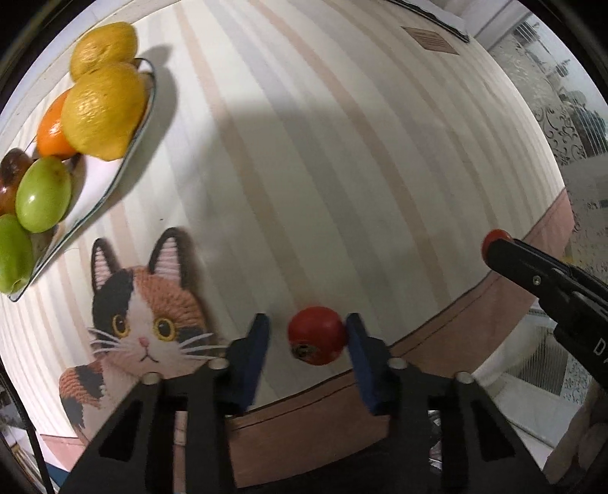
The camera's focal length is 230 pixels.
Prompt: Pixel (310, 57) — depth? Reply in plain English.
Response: Looking through the camera, pixel (310, 57) is about 5.5 in away.

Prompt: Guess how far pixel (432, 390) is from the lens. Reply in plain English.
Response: Seen from the camera, pixel (432, 390) lies at a depth of 2.5 in.

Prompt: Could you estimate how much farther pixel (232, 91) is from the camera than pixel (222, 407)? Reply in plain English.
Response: From the camera, pixel (232, 91) is more distant than pixel (222, 407) by 2.8 in.

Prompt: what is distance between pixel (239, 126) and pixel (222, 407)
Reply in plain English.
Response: The segment joining pixel (239, 126) and pixel (222, 407) has a length of 6.2 in.

